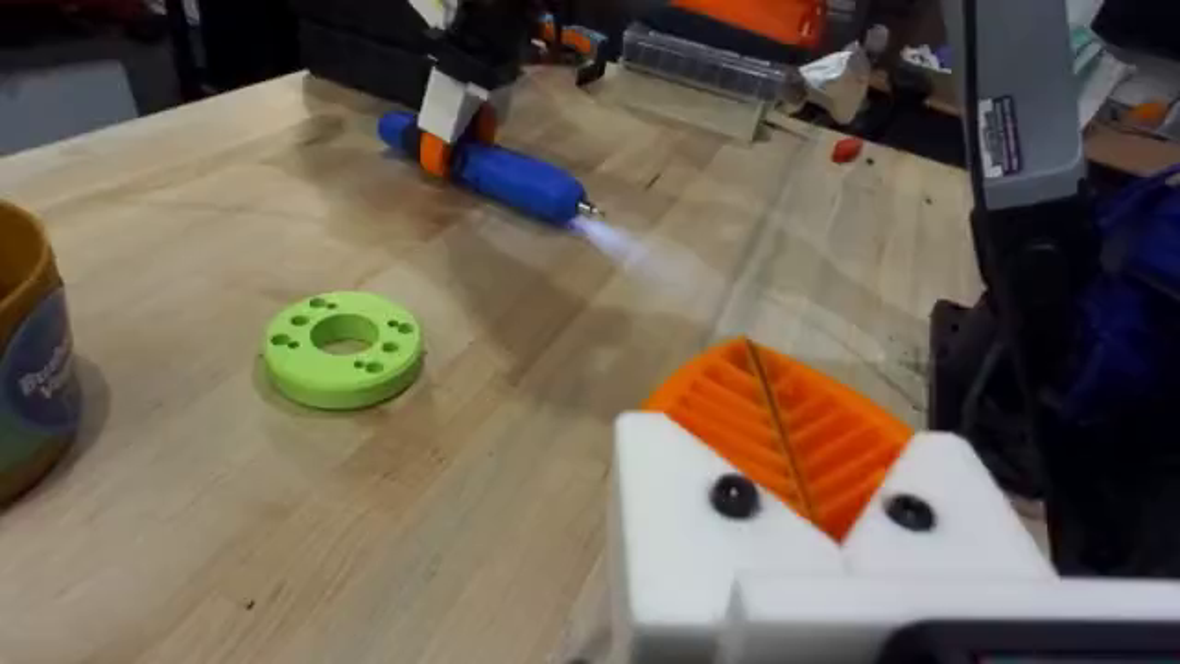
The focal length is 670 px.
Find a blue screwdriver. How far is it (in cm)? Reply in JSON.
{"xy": [498, 170], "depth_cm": 56.0}
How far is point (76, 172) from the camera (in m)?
0.519
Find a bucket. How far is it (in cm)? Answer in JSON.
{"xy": [28, 351], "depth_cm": 26.9}
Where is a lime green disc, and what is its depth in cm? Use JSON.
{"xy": [342, 347], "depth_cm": 40.7}
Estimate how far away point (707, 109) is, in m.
0.820
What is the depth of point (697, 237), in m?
0.602
